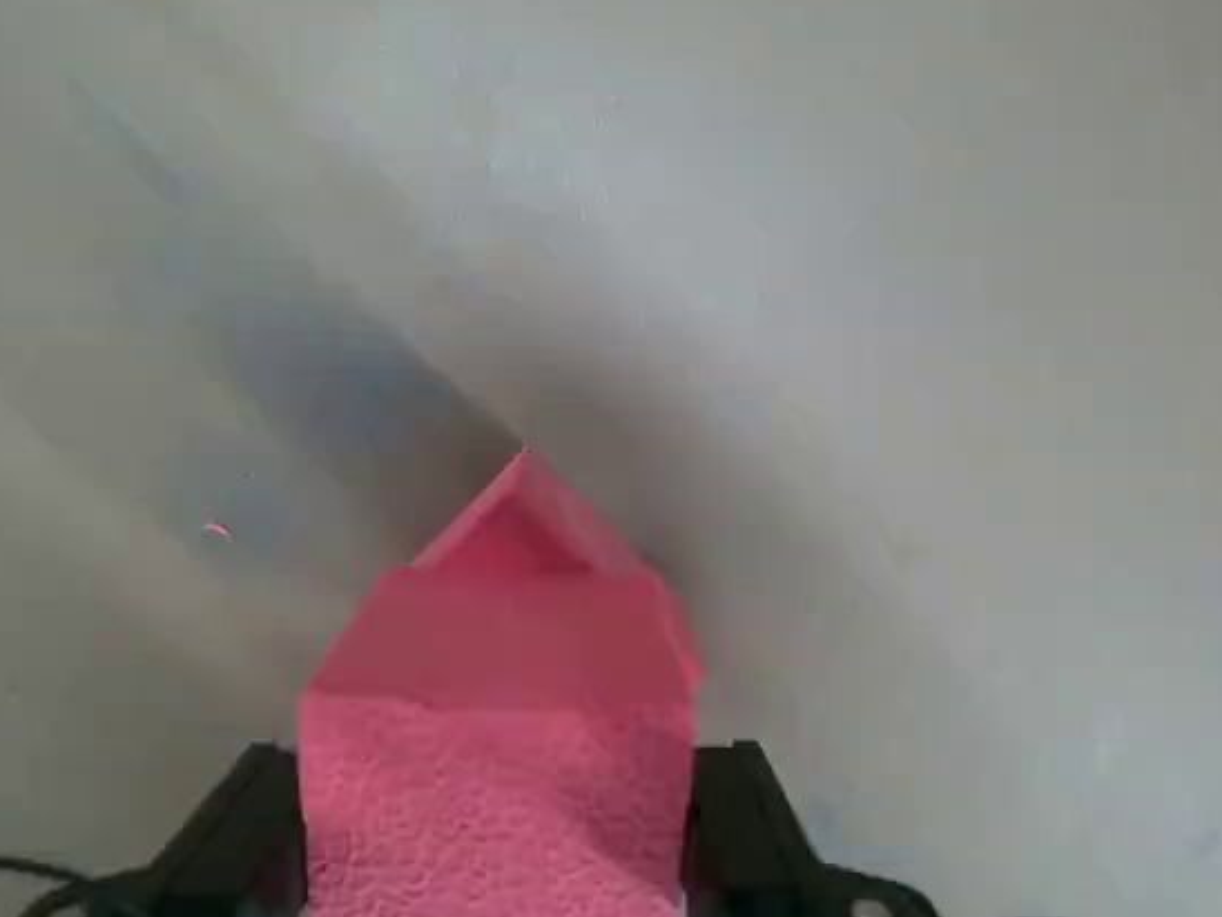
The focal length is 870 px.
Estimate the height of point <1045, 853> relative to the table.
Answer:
0.0 cm.
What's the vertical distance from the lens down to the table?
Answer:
23.7 cm.
